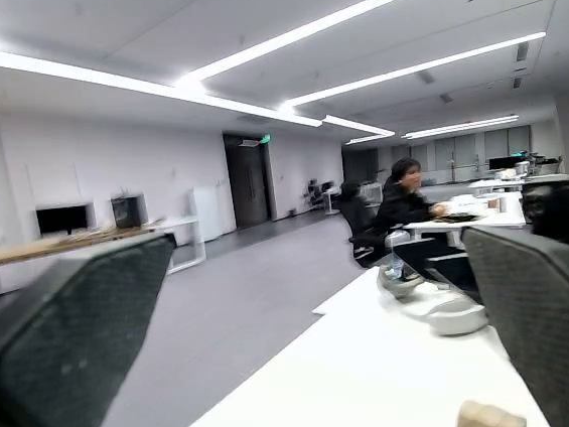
Question: I'd like the distance from the camera to the spot at pixel [119, 265].
1) 6.8 cm
2) 3.7 cm
Answer: 1) 6.8 cm

Question: How far does the camera sit from the spot at pixel [85, 327]?
1) 2.8 cm
2) 5.9 cm
Answer: 2) 5.9 cm

Question: For the spot at pixel [470, 335] and the spot at pixel [541, 313], whose distance to the camera is larger?
1) the spot at pixel [541, 313]
2) the spot at pixel [470, 335]
Answer: 2) the spot at pixel [470, 335]

